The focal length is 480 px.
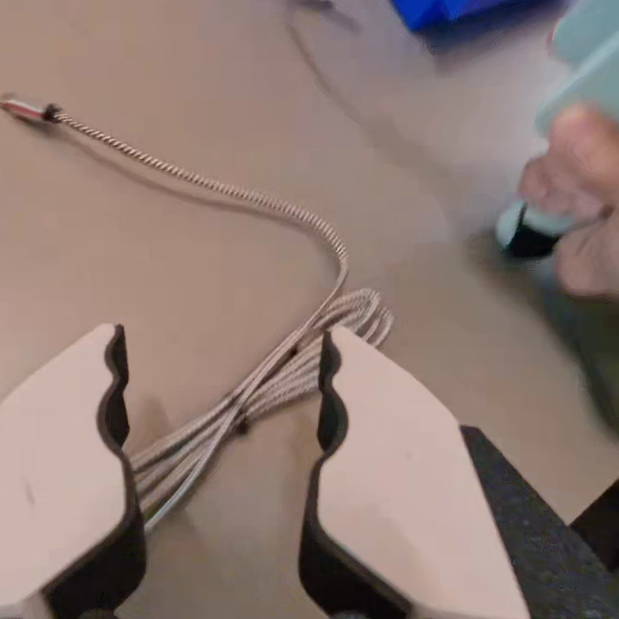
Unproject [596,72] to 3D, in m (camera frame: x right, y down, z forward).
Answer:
(0.093, -0.077, 0.197)

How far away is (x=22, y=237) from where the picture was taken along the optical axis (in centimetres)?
19.2

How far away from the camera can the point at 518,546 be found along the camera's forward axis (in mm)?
71

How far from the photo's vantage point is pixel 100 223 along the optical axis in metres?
0.208

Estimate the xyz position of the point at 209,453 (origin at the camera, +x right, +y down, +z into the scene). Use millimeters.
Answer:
(-43, 61, 186)

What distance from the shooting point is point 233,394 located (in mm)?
203

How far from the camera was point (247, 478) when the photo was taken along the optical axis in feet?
0.659

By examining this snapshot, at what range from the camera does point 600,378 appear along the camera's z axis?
29.2cm

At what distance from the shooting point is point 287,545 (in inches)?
7.83

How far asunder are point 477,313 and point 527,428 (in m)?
0.067

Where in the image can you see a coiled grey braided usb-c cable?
(268,380)

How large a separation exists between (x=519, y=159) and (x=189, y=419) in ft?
0.844

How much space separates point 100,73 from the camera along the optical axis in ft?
0.760
